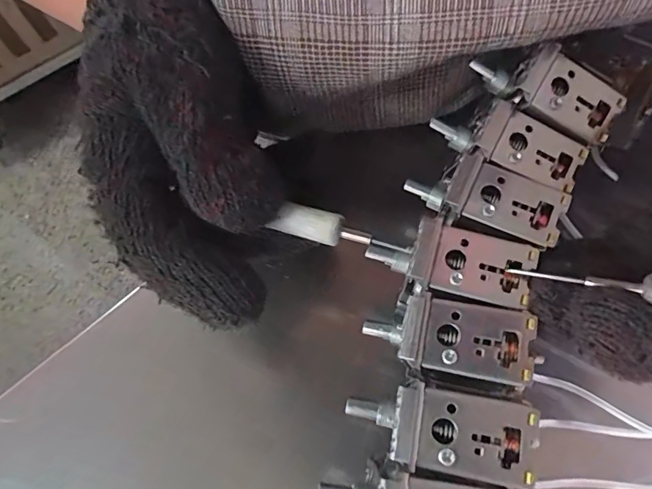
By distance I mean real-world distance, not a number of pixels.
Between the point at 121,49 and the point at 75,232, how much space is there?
132.5cm

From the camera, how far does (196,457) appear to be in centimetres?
100.6

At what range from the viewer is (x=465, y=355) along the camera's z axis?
136mm

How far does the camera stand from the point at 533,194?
15.4cm

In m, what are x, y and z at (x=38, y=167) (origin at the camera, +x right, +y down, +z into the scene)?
(-0.889, -0.237, 1.410)

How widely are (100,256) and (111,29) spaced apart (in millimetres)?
1257

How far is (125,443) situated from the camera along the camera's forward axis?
1112mm

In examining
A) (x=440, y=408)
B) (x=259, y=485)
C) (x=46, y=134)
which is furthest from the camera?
(x=46, y=134)

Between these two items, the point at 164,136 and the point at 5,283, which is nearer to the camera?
the point at 164,136

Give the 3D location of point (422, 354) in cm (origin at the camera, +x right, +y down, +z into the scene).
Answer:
(2.9, 3.3, 13.8)

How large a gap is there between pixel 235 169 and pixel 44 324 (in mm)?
1290

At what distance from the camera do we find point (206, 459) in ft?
3.31

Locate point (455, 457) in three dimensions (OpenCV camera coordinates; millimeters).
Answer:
(35, 58, 124)

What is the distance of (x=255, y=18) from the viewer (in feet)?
0.51

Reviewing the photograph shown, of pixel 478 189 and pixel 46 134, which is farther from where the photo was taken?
pixel 46 134

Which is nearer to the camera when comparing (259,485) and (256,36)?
(256,36)

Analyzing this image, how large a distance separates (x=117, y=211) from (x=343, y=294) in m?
0.13

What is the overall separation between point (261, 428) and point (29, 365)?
2.045 ft

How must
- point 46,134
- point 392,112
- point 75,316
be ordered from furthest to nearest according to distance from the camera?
1. point 46,134
2. point 75,316
3. point 392,112

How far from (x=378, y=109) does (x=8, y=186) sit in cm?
145.8

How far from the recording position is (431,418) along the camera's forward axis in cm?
12.8

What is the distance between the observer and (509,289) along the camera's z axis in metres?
0.14

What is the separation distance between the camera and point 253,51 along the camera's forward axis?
0.17 m
